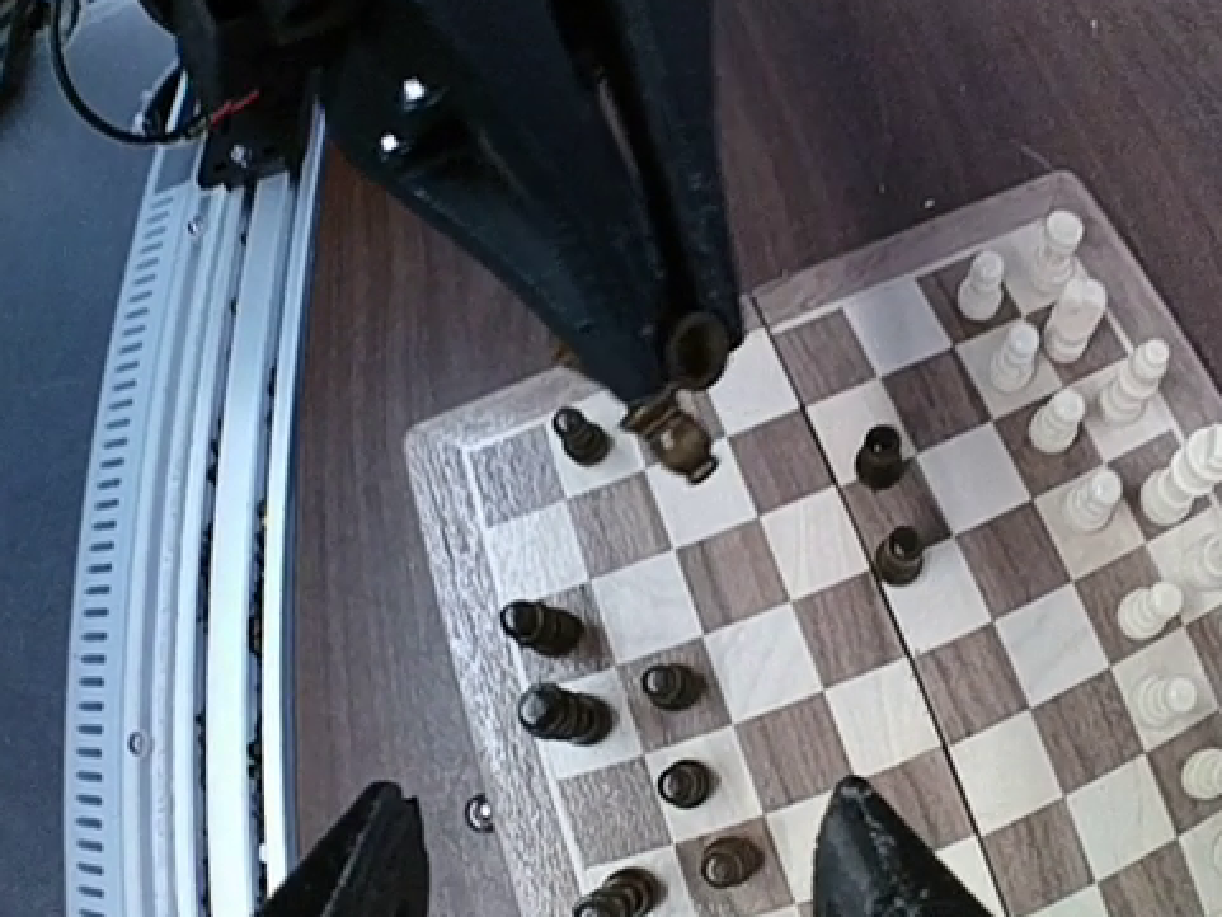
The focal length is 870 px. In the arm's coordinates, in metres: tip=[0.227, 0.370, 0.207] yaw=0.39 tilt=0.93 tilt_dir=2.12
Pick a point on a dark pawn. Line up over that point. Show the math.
Dark pawn: pixel (542, 628)
Where the gripper would land: (730, 803)
Offset right in the image ≈ -0.051 m
Offset up in the image ≈ 0.054 m
Image right, in the arm's axes = (cos(yaw), sin(yaw)) = (cos(0.39), sin(0.39)) = (0.925, 0.380)
Image up, in the arm's axes = (-sin(yaw), cos(yaw)) = (-0.380, 0.925)
Move = offset right × image right + offset up × image up = -0.051 × (0.925, 0.380) + 0.054 × (-0.380, 0.925) = (-0.068, 0.031) m
New position = tip + move = (0.227, 0.370) + (-0.068, 0.031) = (0.159, 0.401) m
Length of the move = √((-0.068)² + 0.031²) = 0.075 m
Already lined up (within 0.02 m)? 0.075 ≥ 0.02, so no
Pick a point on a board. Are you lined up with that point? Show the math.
Board: pixel (964, 687)
Where the gripper would land: (730, 803)
Offset right in the image ≈ 0.075 m
Offset up in the image ≈ 0.029 m
Image right, in the arm's axes = (cos(yaw), sin(yaw)) = (cos(0.39), sin(0.39)) = (0.925, 0.380)
Image up, in the arm's axes = (-sin(yaw), cos(yaw)) = (-0.380, 0.925)
Move = offset right × image right + offset up × image up = 0.075 × (0.925, 0.380) + 0.029 × (-0.380, 0.925) = (0.058, 0.055) m
New position = tip + move = (0.227, 0.370) + (0.058, 0.055) = (0.285, 0.425) m
Length of the move = √(0.058² + 0.055²) = 0.080 m
Lined up (within 0.02 m)? 0.080 ≥ 0.02, so no
